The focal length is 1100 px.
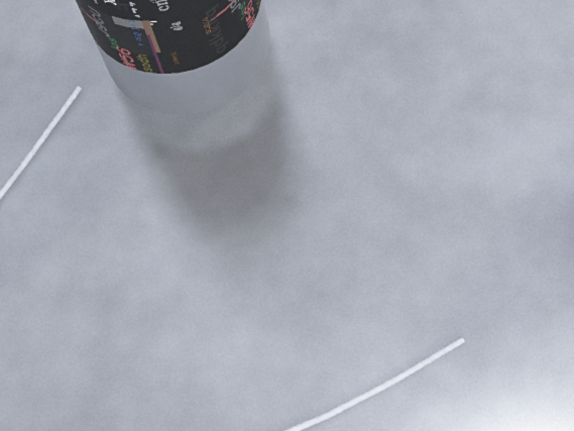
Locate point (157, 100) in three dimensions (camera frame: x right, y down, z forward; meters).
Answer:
(-0.064, -0.057, 0.550)

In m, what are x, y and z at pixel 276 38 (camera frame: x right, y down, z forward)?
(-0.005, -0.092, 0.573)

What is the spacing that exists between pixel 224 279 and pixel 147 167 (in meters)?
0.073

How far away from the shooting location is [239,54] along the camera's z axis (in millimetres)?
534

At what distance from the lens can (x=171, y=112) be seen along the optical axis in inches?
22.01

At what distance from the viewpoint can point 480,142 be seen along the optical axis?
0.538 metres

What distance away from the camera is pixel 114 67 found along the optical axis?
1.773 ft

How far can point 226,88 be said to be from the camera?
549 mm

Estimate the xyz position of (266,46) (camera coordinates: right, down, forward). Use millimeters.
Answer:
(-10, -87, 565)

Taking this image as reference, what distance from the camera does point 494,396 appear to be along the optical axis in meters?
0.487

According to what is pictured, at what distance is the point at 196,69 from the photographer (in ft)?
1.718

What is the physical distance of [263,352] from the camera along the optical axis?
19.88 inches

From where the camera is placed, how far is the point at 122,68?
1.748 ft
